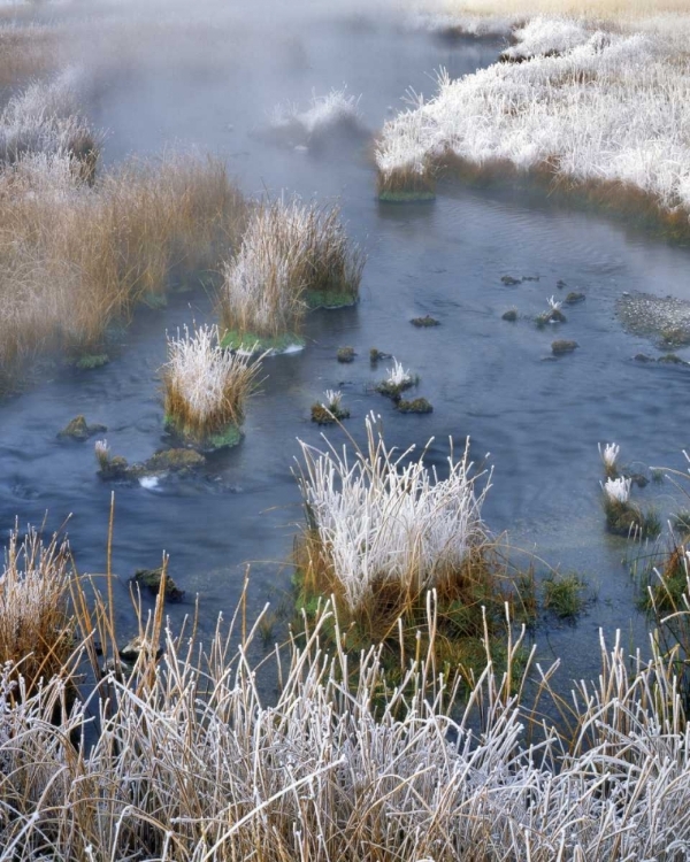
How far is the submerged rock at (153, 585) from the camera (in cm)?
573.8
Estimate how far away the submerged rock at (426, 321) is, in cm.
1042.2
